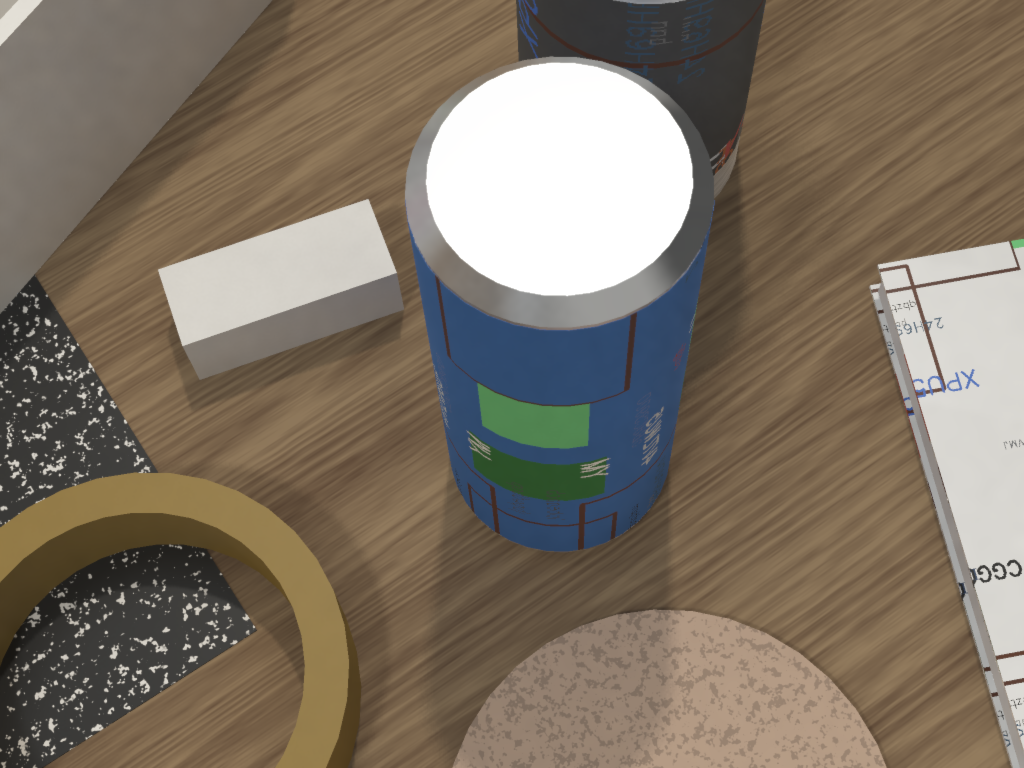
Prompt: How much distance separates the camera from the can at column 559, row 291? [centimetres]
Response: 27.4

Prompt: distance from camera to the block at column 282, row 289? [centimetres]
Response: 40.2

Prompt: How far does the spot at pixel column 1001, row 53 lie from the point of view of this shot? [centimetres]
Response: 44.6

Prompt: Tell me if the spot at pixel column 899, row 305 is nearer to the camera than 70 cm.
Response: Yes

